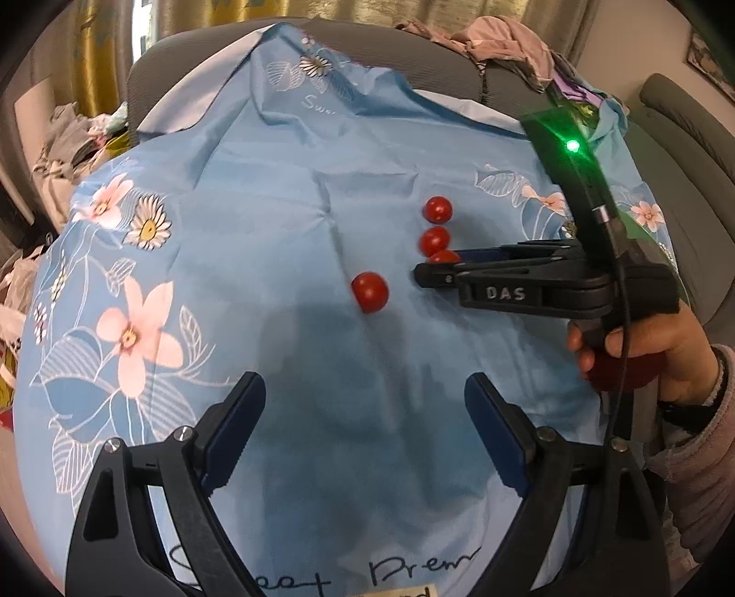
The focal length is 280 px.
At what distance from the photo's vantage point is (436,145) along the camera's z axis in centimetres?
39.5

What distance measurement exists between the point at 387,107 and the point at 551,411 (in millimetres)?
539

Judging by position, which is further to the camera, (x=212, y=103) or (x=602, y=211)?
(x=212, y=103)

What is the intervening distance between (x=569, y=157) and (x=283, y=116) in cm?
38.4

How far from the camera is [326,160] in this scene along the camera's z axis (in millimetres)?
269

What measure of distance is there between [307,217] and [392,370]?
0.411ft

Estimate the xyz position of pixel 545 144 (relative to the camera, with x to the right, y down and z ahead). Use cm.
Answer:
(8.2, -7.2, 9.6)

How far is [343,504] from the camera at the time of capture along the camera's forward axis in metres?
0.120

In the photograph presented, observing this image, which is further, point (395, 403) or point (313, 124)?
point (313, 124)

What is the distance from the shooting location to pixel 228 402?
84mm

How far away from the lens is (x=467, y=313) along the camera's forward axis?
21.5 centimetres

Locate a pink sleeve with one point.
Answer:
(698,468)

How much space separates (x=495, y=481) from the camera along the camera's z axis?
4.94 inches

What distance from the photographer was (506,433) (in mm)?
72

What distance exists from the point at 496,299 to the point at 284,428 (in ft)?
0.432

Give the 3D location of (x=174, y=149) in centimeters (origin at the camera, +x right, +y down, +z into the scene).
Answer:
(-25.5, -19.8, 26.7)

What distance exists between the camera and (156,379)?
0.446ft

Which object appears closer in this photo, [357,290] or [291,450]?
[291,450]
